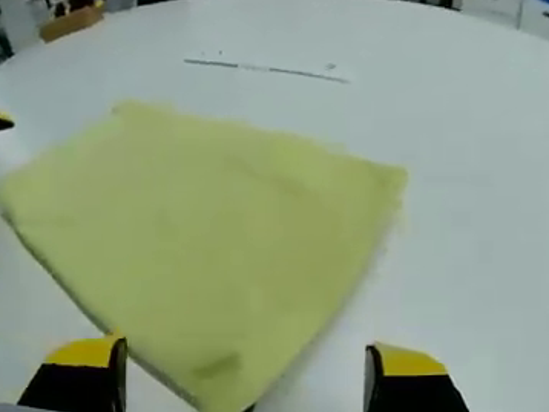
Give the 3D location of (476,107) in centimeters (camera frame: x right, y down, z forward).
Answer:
(24.7, -11.4, 32.6)

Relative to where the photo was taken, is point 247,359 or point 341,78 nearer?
point 247,359

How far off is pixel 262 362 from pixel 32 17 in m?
6.188

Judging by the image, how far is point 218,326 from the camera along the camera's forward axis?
0.592ft

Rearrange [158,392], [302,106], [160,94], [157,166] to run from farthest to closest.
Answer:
[160,94] → [302,106] → [157,166] → [158,392]

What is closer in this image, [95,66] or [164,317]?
[164,317]

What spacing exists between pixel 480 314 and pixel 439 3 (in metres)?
4.941

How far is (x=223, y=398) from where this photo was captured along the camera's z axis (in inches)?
5.88

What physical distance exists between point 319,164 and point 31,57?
1341 mm

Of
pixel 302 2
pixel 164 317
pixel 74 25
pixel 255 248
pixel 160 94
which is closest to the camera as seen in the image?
pixel 164 317

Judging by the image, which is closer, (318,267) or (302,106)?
(318,267)

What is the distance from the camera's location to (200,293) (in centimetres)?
19.7

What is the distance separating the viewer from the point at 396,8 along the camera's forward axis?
67.4cm

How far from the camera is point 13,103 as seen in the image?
1.801ft

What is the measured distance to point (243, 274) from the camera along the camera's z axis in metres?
0.204

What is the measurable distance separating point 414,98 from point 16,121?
668mm

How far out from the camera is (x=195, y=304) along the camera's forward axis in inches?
7.58

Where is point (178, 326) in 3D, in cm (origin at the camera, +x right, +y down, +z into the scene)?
(-5.6, 7.4, 18.1)

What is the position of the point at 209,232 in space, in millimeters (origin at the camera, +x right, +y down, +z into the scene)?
(-47, 19, 230)

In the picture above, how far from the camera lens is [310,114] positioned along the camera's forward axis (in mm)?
335

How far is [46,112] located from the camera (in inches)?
17.87

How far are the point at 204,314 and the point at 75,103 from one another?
18.22 inches

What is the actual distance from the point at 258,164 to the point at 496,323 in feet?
0.728
